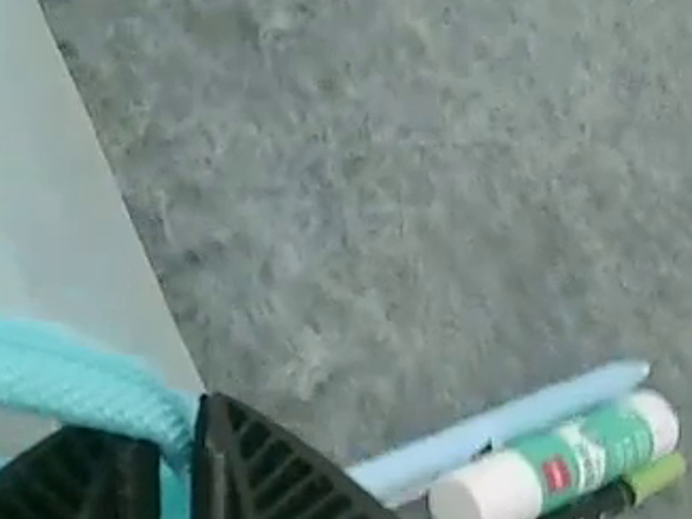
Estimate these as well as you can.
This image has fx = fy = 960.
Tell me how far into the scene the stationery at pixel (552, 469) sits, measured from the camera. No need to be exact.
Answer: Roughly 26 cm from the viewpoint.
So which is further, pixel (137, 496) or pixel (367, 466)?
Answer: Pixel (367, 466) is the farther one.
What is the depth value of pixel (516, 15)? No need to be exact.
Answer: Around 36 cm.
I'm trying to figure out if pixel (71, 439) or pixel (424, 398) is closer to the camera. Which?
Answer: Pixel (71, 439) is nearer the lens.
